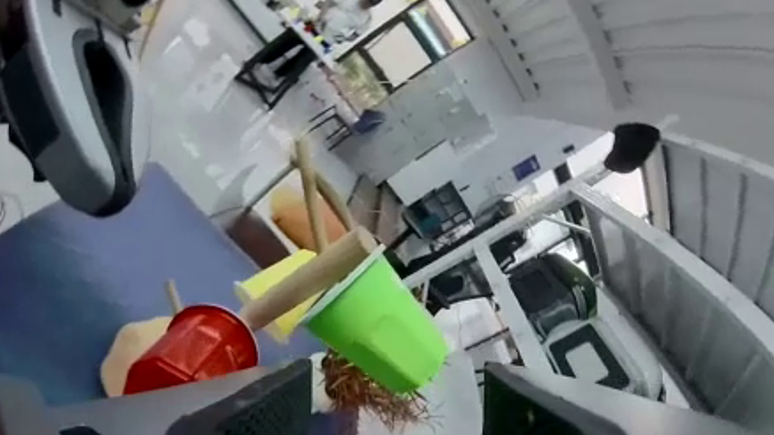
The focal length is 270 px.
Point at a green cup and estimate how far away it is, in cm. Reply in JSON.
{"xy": [368, 319], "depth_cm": 13.5}
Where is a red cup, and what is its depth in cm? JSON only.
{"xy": [207, 343], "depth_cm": 13.2}
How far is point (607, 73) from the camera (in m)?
1.726
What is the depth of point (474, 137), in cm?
380.3
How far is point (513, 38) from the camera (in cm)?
309.3
